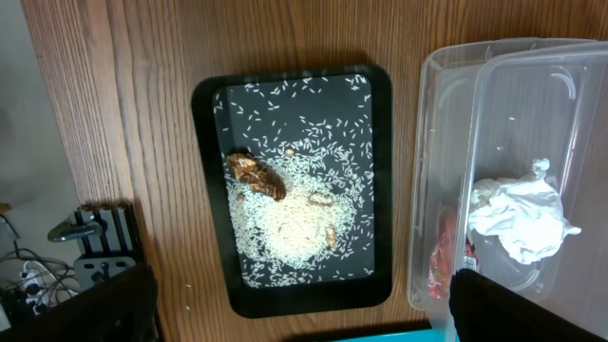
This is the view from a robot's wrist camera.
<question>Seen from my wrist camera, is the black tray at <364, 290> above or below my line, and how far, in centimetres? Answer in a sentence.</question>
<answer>It's 23.8 centimetres down.</answer>
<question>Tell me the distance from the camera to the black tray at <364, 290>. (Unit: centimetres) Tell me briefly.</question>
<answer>Looks like 39.5 centimetres.</answer>
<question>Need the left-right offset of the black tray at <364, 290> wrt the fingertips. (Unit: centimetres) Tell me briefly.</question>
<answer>Probably 7.5 centimetres to the right.</answer>
